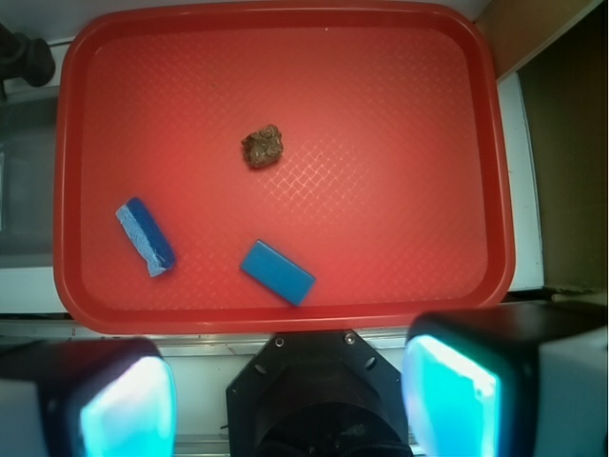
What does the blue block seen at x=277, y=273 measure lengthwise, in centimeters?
5.8 centimeters

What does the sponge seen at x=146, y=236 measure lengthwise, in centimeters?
6.3 centimeters

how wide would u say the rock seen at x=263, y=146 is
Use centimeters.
3.5 centimeters

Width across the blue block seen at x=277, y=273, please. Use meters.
0.029 meters

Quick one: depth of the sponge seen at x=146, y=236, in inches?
9.6 inches

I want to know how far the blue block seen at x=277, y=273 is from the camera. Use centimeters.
25.6 centimeters

